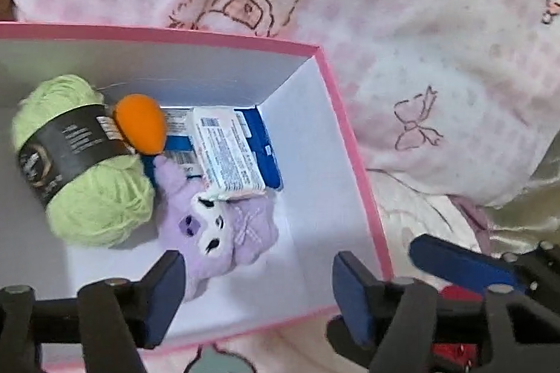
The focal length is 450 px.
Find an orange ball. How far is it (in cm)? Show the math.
Position in the image: (141, 123)
Endpoints: (124, 97), (162, 152)
Span in pixels = √((162 - 124)² + (152 - 97)²) = 67 px
Real span ≈ 5.0 cm
Distance from the camera = focal length · real span / span in pixels = 450 · 5.0 / 67 = 33.6 cm
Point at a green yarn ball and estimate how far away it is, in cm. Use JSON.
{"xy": [86, 162], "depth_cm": 26.6}
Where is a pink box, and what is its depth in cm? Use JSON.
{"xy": [340, 123], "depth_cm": 34.7}
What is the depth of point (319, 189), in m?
0.371
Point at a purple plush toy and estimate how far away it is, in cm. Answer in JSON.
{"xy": [216, 233], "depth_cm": 32.9}
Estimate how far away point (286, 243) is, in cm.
39.6
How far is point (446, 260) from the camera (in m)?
0.204
